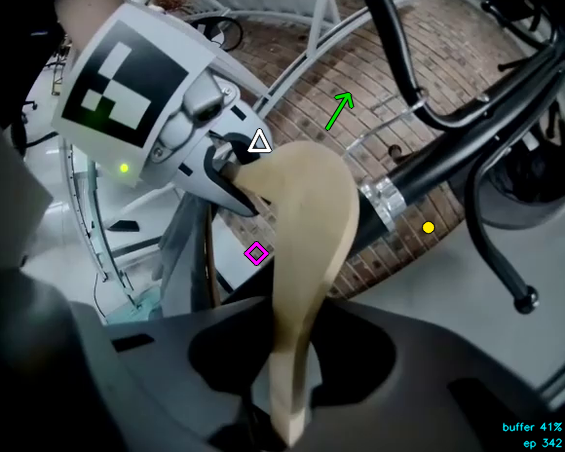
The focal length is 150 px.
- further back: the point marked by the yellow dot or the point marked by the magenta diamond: the point marked by the magenta diamond
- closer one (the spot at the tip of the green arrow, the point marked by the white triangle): the point marked by the white triangle
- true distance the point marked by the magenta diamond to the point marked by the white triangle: 71.3 cm
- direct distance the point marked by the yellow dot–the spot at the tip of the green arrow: 60.0 cm
